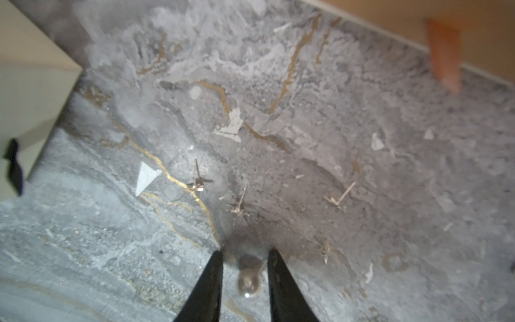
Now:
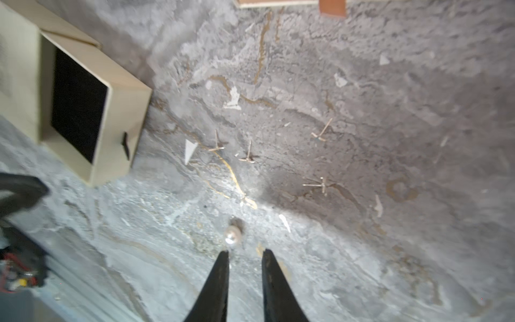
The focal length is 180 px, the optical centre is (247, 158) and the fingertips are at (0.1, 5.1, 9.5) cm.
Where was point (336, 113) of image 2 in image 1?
[360, 178]
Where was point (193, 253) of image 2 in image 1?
[133, 301]
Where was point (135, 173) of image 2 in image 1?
[36, 191]
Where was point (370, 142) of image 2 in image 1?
[383, 214]
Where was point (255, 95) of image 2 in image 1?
[266, 129]
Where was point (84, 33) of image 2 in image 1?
out of view
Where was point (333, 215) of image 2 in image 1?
[322, 277]
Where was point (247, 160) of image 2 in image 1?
[235, 208]
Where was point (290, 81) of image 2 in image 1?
[319, 125]
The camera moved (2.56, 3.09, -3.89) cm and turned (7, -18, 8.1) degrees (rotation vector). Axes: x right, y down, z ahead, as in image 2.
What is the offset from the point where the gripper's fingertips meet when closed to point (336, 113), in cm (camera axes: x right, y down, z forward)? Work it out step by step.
Same point in image 1: (360, 178)
Lens distortion: small
Corrected for the turn = (360, 178) rotated by (-7, 18, -8.1) degrees = (471, 184)
Parallax in x = 471 - 336 = 135 px
Pixels from centre = 471 - 247 = 224 px
Depth = (focal length * move right - pixels from centre * move ahead) / parallax = (180 * 2.56 - 224 * (-3.89)) / 135 = (460.8 - (-871.36)) / 135 = 1332.16 / 135 = 9.9 cm
Right of the camera: about 4.9 cm
Down from the camera: about -2.3 cm
From the fingertips = (right, down, depth) - fingertips = (4.9, -2.3, 9.9) - (0.1, 5.1, 9.5) = (4.8, -7.4, 0.4) cm
Is that point where the fingertips would close? no
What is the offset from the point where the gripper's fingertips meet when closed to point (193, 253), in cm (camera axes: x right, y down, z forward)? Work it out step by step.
Same point in image 1: (133, 301)
Lens distortion: small
Corrected for the turn = (133, 301) rotated by (-7, 18, -8.1) degrees = (214, 330)
Parallax in y = 330 - 253 = 77 px
Pixels from centre = 330 - 158 = 172 px
Depth = (focal length * move down - pixels from centre * move ahead) / parallax = (180 * 3.09 - 172 * (-3.89)) / 77 = (556.2 - (-669.08)) / 77 = 1225.28 / 77 = 15.9 cm
Right of the camera: about -4.7 cm
Down from the camera: about 7.7 cm
From the fingertips = (right, down, depth) - fingertips = (-4.7, 7.7, 15.9) - (0.1, 5.1, 9.5) = (-4.8, 2.6, 6.4) cm
Is that point where the fingertips would close? no
